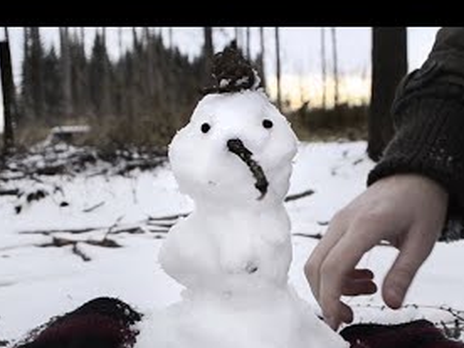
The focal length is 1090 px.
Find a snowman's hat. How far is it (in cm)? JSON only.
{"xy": [232, 73], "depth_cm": 71.5}
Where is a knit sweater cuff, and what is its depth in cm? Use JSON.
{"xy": [442, 157], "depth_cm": 89.6}
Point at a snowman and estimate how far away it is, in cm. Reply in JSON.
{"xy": [236, 284], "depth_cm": 72.9}
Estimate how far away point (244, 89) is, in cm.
72.3
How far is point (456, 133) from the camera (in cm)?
92.8
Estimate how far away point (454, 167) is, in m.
0.898
